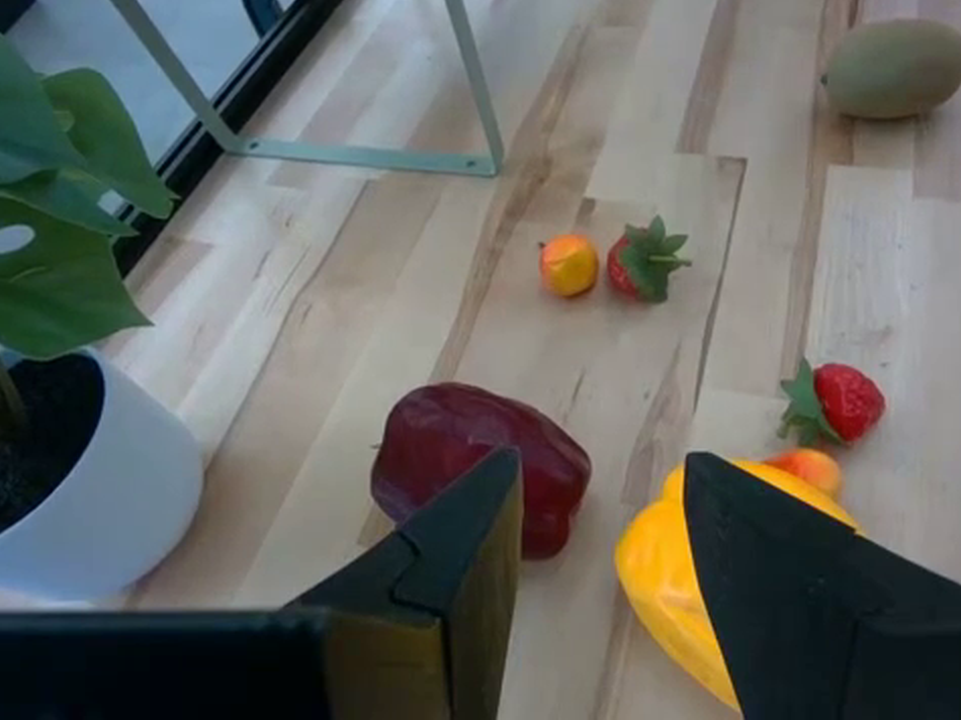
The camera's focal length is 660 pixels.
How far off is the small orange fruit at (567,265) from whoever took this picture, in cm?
I'd say 32.7 cm.
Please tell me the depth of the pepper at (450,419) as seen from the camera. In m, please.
About 0.244 m.
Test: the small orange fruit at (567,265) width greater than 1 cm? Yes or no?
Yes
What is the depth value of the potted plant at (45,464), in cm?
25.0 cm, roughly.
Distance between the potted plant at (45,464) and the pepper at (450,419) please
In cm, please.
It's about 15.8 cm.
